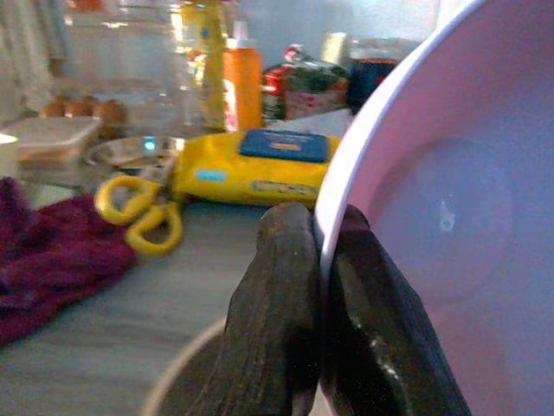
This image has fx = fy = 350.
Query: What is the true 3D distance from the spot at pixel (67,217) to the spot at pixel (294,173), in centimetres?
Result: 19.1
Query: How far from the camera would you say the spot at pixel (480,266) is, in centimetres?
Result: 13.7
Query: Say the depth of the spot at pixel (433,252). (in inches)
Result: 5.2
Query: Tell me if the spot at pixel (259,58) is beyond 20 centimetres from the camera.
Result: Yes.
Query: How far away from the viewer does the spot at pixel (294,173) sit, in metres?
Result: 0.325
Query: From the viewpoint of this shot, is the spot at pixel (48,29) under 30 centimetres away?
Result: No.
